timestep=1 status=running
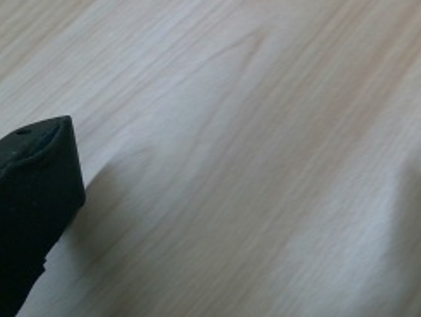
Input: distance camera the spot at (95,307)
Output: About 90mm
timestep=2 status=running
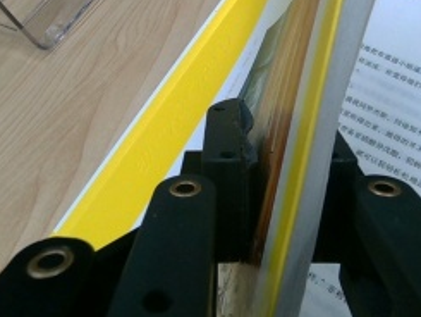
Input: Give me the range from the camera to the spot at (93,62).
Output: About 250mm
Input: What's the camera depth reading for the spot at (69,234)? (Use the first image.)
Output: About 96mm
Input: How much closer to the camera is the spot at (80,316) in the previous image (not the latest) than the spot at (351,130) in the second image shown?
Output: 84mm
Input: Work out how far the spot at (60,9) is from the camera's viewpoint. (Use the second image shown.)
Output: About 288mm
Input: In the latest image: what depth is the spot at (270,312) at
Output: About 73mm
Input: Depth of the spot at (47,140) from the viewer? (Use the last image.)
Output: About 228mm
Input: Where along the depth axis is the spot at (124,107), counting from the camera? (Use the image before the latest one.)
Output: About 107mm
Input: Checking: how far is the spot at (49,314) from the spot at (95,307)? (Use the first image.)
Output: About 11mm
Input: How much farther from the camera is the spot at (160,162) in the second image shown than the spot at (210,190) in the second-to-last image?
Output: 76mm
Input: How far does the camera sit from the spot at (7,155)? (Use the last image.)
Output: About 231mm
